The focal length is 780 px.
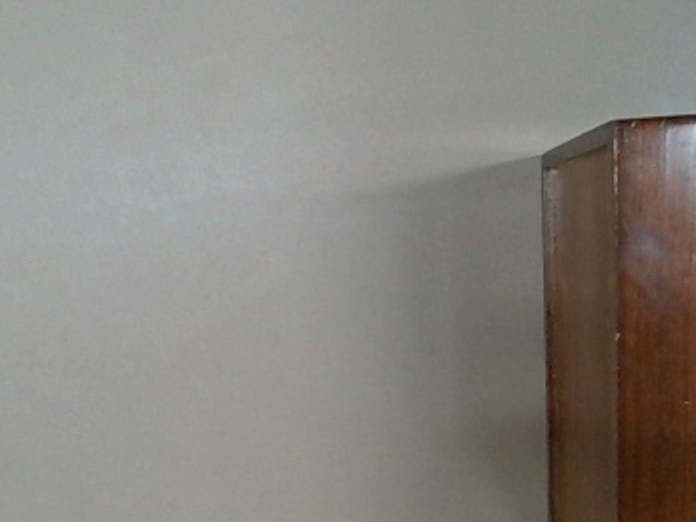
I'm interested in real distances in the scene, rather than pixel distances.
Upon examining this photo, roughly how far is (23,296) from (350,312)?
0.278m

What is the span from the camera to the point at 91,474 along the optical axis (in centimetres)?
65.9

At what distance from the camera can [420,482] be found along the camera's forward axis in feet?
2.095

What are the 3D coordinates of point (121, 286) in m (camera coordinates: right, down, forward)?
(-0.190, 0.022, 0.651)

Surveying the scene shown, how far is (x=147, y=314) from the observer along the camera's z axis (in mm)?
650

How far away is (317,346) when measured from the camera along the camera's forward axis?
641mm

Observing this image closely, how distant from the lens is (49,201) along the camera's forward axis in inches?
25.66

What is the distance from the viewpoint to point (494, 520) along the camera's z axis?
0.635 meters

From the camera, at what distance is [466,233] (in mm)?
628

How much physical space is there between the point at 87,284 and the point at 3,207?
0.095 metres

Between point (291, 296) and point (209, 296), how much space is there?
69 mm

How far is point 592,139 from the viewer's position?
457 mm

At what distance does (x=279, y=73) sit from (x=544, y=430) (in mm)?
359

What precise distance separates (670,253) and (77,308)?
46.9cm

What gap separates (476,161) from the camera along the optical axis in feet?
2.053

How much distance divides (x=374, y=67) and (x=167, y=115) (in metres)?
0.170

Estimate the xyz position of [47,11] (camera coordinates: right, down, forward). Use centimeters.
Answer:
(-24.2, -19.9, 64.6)

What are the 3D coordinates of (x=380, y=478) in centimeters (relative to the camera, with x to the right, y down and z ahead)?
(2.7, 18.4, 64.1)
